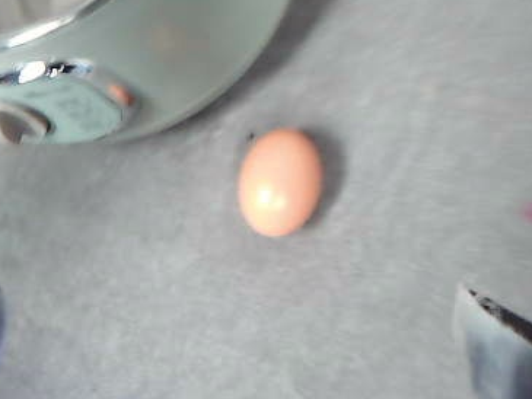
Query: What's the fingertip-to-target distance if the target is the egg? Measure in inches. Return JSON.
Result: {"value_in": 8.2}
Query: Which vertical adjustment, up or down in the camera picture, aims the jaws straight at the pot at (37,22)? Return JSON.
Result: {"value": "up"}
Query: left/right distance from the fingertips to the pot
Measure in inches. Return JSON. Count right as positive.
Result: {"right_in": -3.6}
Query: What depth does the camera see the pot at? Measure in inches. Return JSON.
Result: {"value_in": 11.4}
